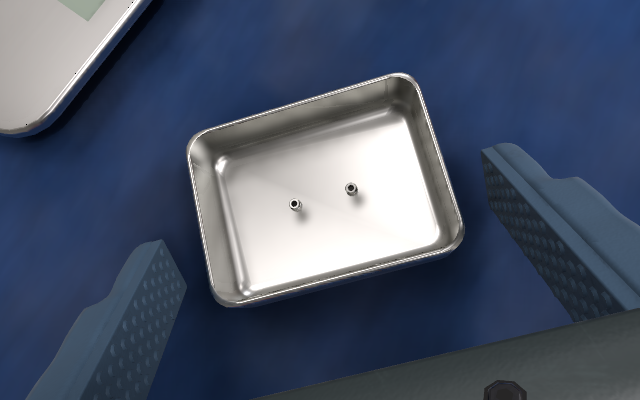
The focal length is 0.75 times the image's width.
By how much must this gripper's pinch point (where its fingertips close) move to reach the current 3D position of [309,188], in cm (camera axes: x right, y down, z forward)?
(-0.5, -1.1, 2.0)

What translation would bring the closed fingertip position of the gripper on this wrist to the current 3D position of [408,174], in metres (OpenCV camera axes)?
(0.029, -0.016, 0.015)

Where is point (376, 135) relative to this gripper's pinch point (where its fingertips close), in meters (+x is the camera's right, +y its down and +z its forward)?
(0.019, -0.030, 0.020)

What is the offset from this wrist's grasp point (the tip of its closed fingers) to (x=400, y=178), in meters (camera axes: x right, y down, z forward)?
(0.026, -0.014, 0.015)

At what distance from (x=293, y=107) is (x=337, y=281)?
0.191 ft

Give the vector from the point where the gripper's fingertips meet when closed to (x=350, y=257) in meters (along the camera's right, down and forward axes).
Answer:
(0.009, 0.013, 0.012)

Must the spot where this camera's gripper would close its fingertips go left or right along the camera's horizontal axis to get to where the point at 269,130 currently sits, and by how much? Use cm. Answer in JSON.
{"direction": "left", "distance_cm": 1.9}

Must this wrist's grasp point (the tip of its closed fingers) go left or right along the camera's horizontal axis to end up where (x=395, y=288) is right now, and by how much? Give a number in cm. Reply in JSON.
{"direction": "right", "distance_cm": 2.4}

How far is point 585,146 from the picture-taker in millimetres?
162

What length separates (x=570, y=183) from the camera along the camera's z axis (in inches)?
4.40

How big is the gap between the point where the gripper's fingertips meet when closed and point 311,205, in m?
0.02

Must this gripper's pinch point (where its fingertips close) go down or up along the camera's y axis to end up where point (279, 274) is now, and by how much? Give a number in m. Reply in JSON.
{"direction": "down", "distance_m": 0.019}

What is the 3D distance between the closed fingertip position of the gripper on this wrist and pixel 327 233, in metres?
0.02

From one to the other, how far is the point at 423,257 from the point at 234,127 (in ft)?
0.24

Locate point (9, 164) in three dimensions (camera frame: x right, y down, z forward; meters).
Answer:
(-0.127, -0.014, 0.197)

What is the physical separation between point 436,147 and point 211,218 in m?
0.08

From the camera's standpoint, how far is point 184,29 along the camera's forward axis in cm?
19.8

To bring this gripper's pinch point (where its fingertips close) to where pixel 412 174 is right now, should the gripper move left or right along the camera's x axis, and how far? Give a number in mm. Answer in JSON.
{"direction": "right", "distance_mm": 31}

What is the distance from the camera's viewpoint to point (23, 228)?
0.19 m

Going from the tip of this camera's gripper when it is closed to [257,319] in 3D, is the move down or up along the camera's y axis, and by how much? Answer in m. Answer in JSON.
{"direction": "down", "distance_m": 0.035}
